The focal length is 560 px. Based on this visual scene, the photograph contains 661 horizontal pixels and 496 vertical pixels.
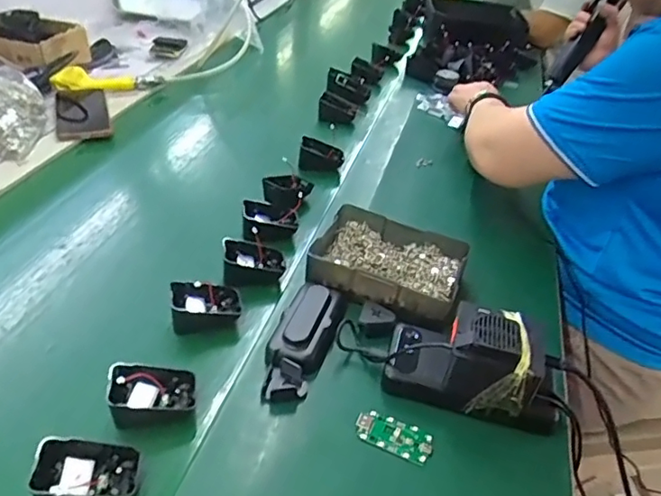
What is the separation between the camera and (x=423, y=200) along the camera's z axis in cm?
85.6

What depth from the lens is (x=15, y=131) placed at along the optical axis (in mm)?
802

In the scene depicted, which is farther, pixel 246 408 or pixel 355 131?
pixel 355 131

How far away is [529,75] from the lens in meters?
1.336

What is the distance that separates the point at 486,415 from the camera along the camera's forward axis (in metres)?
0.494

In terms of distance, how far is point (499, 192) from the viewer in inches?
30.67

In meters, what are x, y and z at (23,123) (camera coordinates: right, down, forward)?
(-0.434, -0.177, 0.816)

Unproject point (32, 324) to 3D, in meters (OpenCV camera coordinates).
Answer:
(-0.290, 0.075, 0.561)

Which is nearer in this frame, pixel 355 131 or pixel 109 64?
pixel 355 131

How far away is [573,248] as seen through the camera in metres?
0.745

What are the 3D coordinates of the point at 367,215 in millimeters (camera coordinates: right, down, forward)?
(45, -39, 677)

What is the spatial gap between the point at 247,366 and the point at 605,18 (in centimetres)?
84.7

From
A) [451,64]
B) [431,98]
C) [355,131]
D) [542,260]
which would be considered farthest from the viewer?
[451,64]

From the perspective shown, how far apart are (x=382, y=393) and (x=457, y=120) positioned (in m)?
0.641

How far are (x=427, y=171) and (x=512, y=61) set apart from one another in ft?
2.017

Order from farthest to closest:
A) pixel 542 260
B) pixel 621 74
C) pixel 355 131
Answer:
pixel 355 131
pixel 542 260
pixel 621 74

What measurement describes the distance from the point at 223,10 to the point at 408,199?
29.70 inches

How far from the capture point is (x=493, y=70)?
121.0 cm

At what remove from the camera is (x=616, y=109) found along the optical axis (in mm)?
621

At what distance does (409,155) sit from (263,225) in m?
0.325

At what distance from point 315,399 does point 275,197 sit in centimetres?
29.5

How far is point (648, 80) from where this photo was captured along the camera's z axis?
0.596 meters

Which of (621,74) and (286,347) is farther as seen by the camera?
(621,74)
